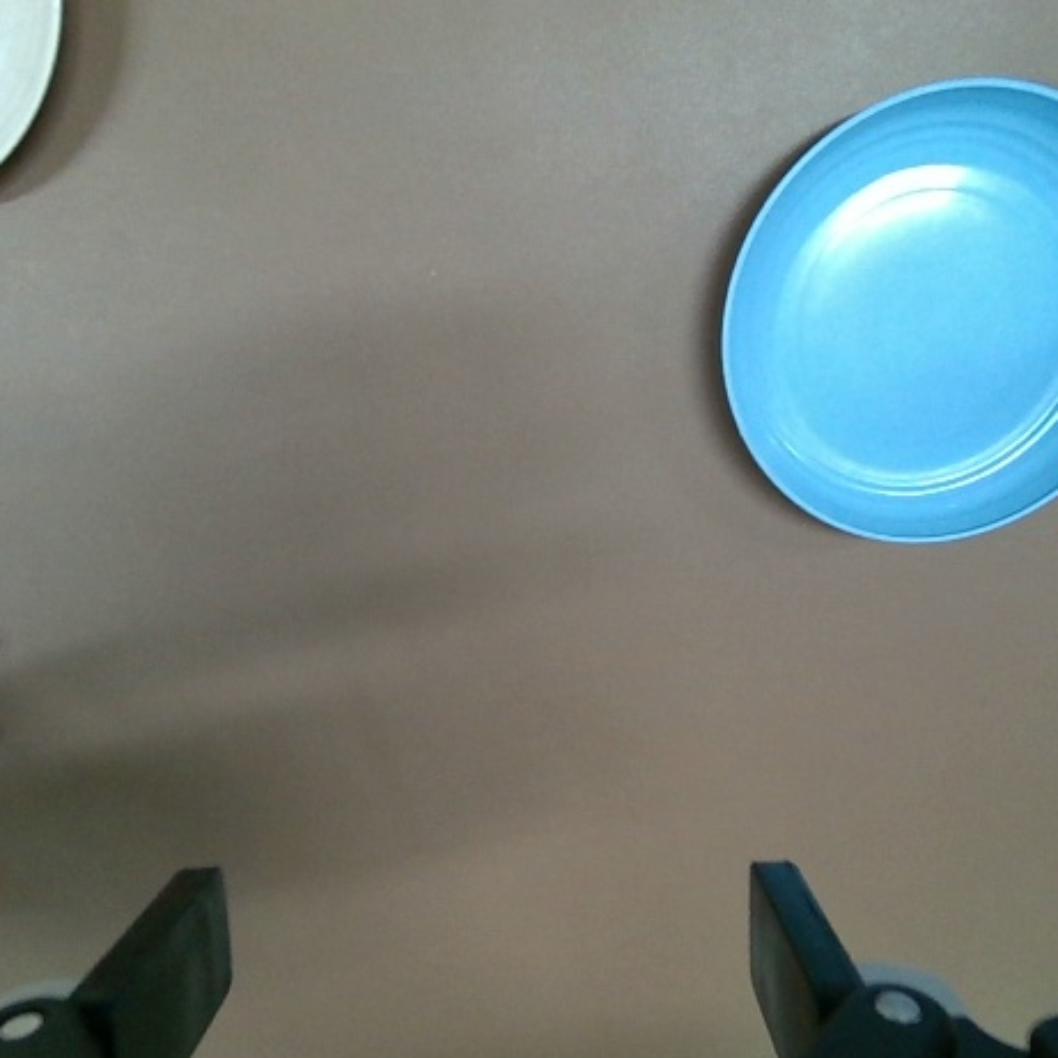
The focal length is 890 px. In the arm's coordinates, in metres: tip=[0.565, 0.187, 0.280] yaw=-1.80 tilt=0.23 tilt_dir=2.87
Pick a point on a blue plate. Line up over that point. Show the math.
Blue plate: at (951, 310)
Going straight down, the gripper lands at: (526, 479)
Error right in the image ≈ 0.194 m
Error up in the image ≈ 0.078 m
Image right, in the arm's axes = (cos(yaw), sin(yaw)) = (cos(-1.80), sin(-1.80)) = (-0.227, -0.974)
Image up, in the arm's axes = (-sin(yaw), cos(yaw)) = (0.974, -0.227)
Move = error right * image right + error up * image up = 0.194 * (-0.227, -0.974) + 0.078 * (0.974, -0.227) = (0.032, -0.207) m
Target = tip + move = (0.565, 0.187) + (0.032, -0.207) = (0.597, -0.020) m
Length of the move = sqrt(0.032^2 + (-0.207)^2) = 0.209 m
Lined up before moving (within 0.02 m)? 0.209 >= 0.02, so no
